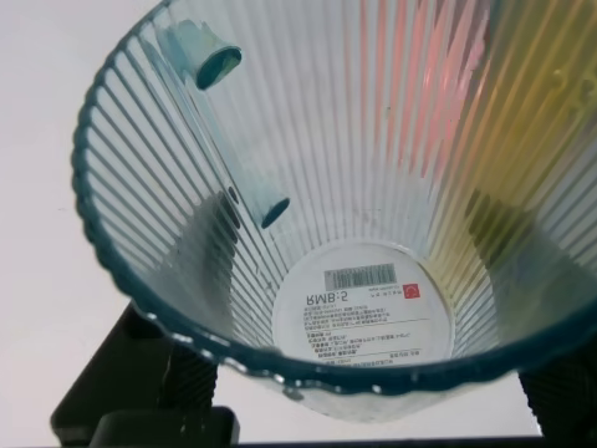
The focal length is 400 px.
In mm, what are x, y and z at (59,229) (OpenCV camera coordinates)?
(-172, 4, 299)

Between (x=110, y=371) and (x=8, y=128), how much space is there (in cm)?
28.5

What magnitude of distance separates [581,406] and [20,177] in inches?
13.34

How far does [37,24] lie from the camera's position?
0.276 meters

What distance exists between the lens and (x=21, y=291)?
0.309m

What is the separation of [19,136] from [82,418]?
285 millimetres

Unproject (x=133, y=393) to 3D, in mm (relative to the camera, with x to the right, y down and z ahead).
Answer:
(-28, 29, 71)

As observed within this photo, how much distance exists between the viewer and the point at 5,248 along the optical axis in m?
0.303

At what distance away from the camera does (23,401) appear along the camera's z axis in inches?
12.73

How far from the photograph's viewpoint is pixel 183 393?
0.257 ft

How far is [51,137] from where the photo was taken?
0.286 meters

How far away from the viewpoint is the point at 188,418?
2.56 inches

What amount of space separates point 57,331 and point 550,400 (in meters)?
0.334

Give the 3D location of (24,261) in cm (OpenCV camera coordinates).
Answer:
(-20.0, 2.8, 30.4)

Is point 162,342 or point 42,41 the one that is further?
point 42,41

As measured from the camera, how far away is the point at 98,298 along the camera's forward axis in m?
0.308

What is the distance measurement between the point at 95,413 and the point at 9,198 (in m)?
0.289

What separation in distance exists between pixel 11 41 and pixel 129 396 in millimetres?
304

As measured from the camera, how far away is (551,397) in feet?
0.256
